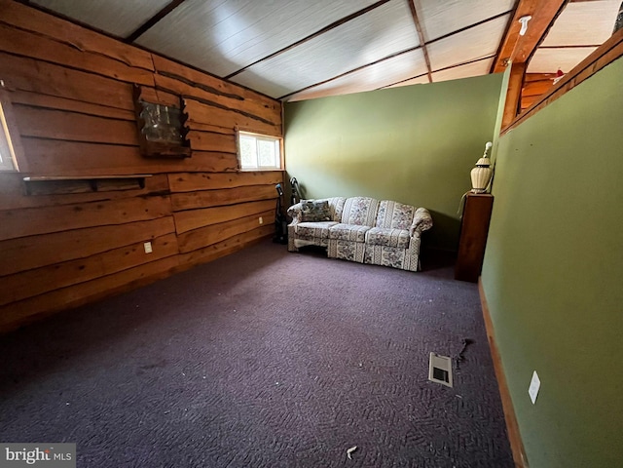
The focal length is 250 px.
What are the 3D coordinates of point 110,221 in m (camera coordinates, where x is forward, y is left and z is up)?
(2.40, 1.90, 0.12)

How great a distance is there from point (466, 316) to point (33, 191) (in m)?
3.56

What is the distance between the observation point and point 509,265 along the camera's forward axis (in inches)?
63.3

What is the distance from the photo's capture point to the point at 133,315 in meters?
2.20

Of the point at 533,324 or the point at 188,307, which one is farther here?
the point at 188,307

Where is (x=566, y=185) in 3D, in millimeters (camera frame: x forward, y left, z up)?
(968, -971, 184)

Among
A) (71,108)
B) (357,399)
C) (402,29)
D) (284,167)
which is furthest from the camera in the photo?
(284,167)

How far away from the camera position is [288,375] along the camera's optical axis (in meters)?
1.54

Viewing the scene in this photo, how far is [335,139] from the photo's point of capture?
14.0 feet

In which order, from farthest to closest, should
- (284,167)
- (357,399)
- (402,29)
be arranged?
1. (284,167)
2. (402,29)
3. (357,399)

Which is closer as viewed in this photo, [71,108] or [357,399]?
[357,399]

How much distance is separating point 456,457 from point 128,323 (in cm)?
235

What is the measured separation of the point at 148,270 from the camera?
9.12 ft

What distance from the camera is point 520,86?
2582 millimetres

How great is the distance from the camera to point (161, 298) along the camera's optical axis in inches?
97.5

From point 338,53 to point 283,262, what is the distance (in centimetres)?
257

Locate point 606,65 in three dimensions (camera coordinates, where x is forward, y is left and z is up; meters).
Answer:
(0.77, -0.89, 0.51)

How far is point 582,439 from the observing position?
700 mm

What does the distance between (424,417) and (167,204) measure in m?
3.00

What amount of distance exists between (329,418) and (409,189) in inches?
132

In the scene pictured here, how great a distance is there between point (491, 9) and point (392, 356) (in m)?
3.03

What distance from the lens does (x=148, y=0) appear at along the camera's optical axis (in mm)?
1855

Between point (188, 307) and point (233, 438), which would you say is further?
point (188, 307)
